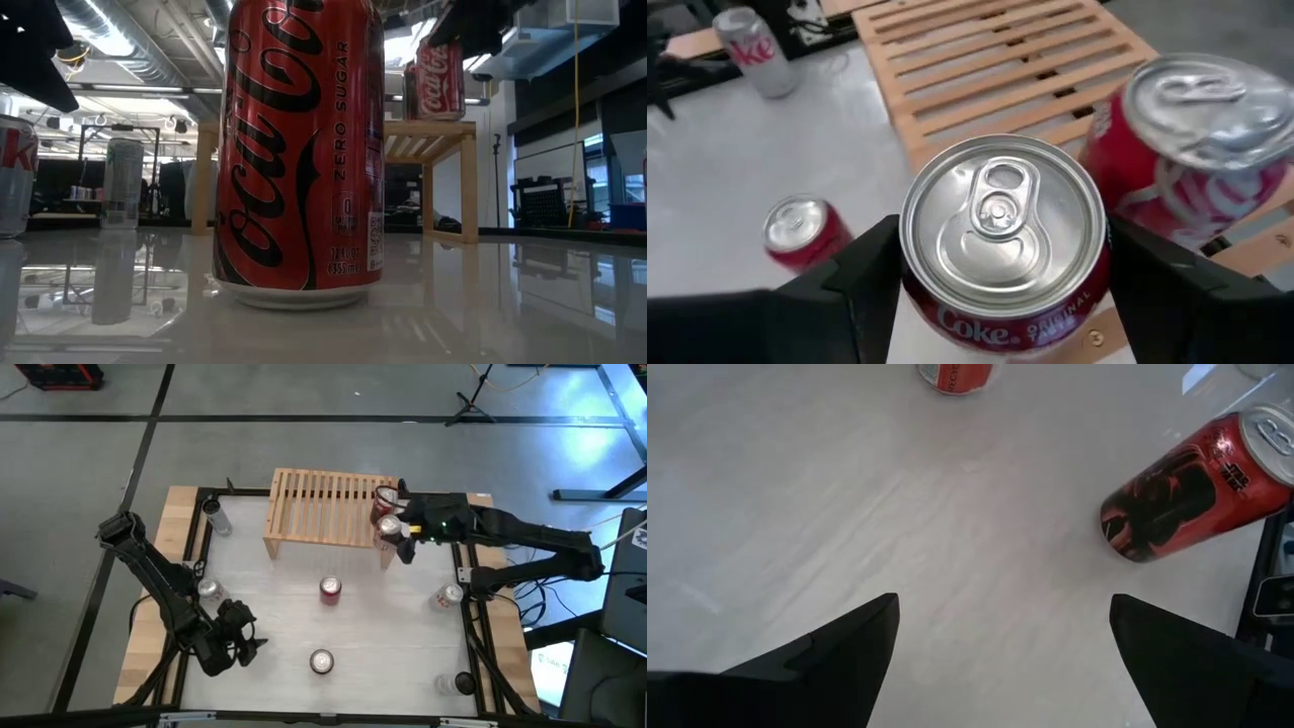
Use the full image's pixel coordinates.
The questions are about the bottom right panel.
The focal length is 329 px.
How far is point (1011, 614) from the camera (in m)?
0.234
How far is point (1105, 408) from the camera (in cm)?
32.6
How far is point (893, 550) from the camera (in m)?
0.226
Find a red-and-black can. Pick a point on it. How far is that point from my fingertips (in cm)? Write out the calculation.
Where the fingertips would meet: pixel (1003, 606), depth ≈ 11.0 cm
Red-and-black can: pixel (1193, 485), depth ≈ 19.2 cm
Ahead = object depth - fingertip depth = 19.2 - 11.0 = 8.2 cm
Right of the fingertips ≈ 12.0 cm
Down from the fingertips ≈ -5.7 cm
Total distance = √(ahead² + right² + down²) = √(8.2² + 12.0² + (-5.7)²) = 15.6 cm
